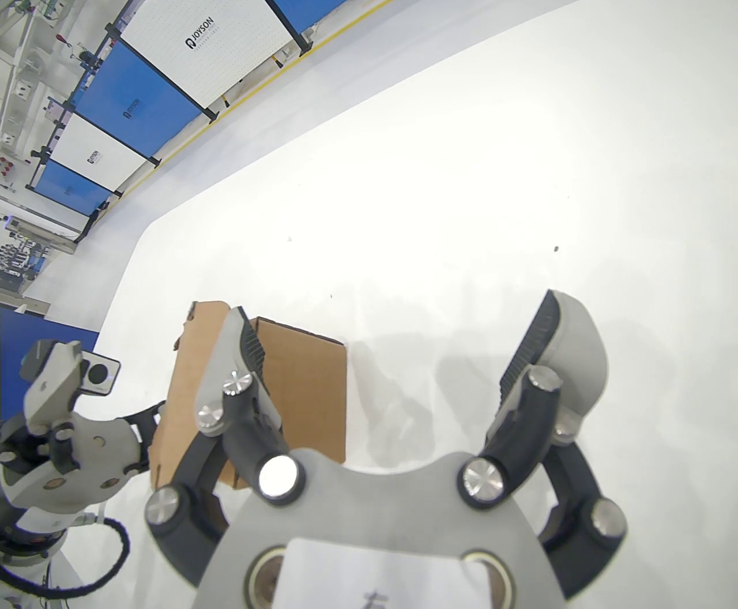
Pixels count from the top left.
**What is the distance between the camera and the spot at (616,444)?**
0.4 ft

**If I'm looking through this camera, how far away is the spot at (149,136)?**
11.6 ft

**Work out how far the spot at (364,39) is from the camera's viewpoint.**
6.8 ft

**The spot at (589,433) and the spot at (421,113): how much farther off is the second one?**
0.5 ft

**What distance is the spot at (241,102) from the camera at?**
9.7 ft

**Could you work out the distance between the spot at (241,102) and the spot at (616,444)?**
13.0 ft

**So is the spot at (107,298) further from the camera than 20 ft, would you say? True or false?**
False

